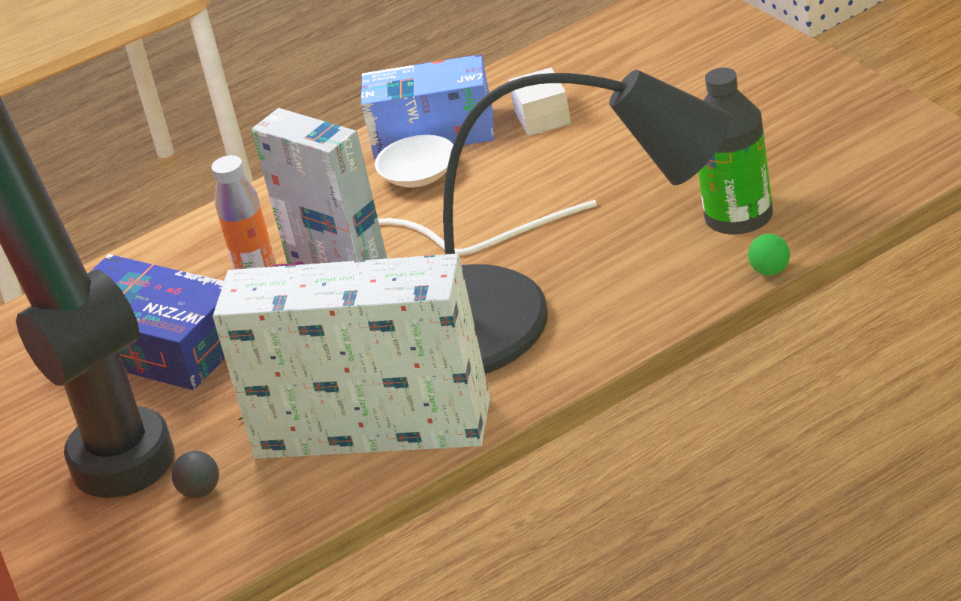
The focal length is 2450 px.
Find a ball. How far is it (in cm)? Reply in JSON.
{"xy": [769, 255], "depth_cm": 230.8}
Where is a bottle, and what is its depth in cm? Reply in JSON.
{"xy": [241, 216], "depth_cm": 241.9}
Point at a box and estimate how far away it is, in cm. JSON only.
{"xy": [318, 189], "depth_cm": 231.8}
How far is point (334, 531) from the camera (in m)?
2.144
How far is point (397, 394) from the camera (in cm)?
217.7
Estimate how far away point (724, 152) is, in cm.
234.1
